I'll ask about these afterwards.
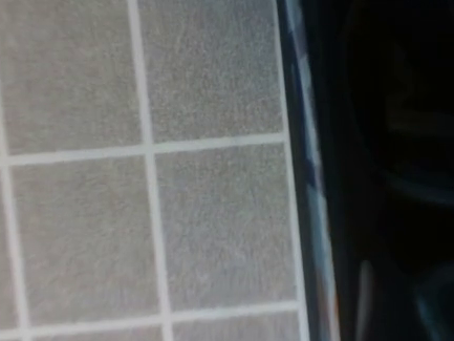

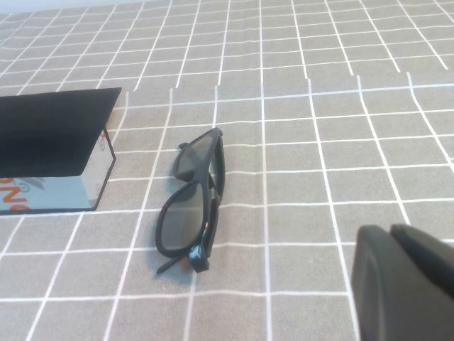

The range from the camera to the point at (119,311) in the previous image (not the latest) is eighteen centimetres.
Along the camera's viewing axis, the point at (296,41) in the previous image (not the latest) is seventeen centimetres out.
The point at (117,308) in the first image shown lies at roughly eighteen centimetres from the camera.
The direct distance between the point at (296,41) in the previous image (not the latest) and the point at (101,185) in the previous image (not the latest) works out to seven centimetres.
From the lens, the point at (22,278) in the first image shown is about eighteen centimetres away.
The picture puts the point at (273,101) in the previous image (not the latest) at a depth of eighteen centimetres.
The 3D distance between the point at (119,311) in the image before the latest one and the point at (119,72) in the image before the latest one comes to seven centimetres.
